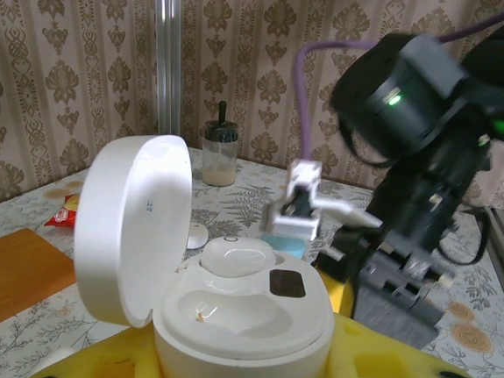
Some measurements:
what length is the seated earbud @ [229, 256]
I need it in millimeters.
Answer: 20 millimetres.
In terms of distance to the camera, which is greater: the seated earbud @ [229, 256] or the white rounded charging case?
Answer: The seated earbud.
